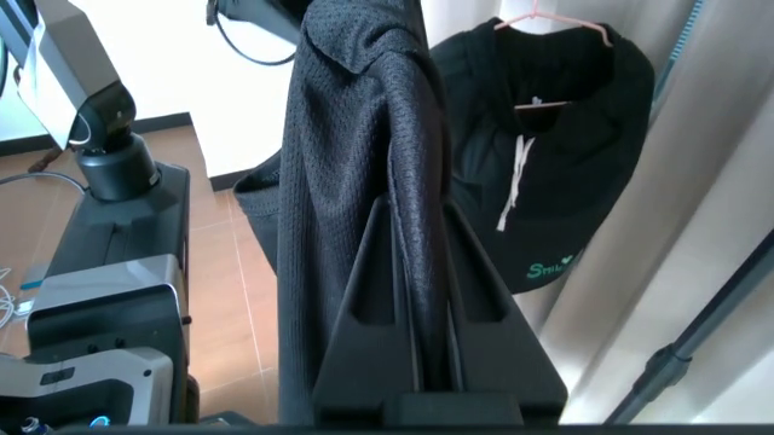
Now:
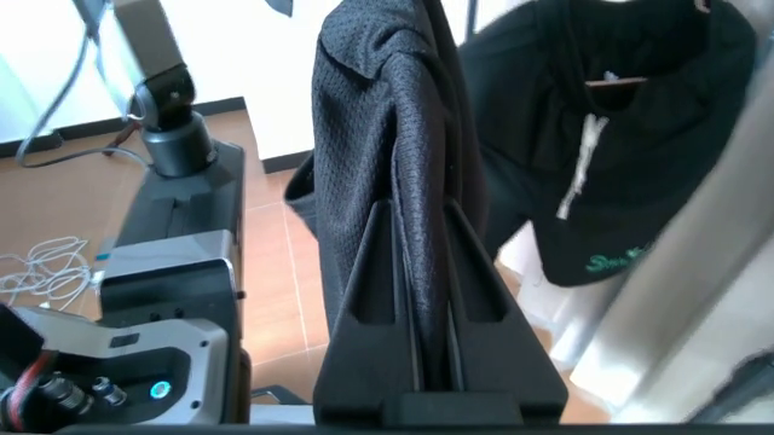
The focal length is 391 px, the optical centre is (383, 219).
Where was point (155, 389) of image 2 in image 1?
[94, 425]
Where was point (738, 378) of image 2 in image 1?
[649, 370]
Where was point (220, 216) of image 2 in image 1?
[164, 241]
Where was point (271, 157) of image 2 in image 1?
[219, 175]
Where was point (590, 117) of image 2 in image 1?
[520, 138]
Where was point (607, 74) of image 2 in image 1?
[534, 99]
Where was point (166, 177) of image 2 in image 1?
[104, 201]
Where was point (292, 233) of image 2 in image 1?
[242, 253]
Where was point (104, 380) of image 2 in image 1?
[34, 420]
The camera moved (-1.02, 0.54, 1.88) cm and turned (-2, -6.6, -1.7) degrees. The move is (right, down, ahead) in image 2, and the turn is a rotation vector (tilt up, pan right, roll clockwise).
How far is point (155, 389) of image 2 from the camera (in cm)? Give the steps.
Match in image 1: (94, 425)
Lens distortion: small
With the camera's turn undone = (94, 425) rotated by (2, 6.6, 1.7) degrees = (157, 387)
Disparity in x = 157 - 155 = 2 px, too small to triangulate
Depth ≈ 36.3 cm
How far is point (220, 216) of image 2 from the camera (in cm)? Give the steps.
Match in image 1: (164, 241)
Lens distortion: small
With the camera's turn undone = (164, 241) rotated by (2, 6.6, 1.7) degrees = (220, 221)
Disparity in y = 221 - 216 = 5 px, too small to triangulate
Depth ≈ 49.8 cm
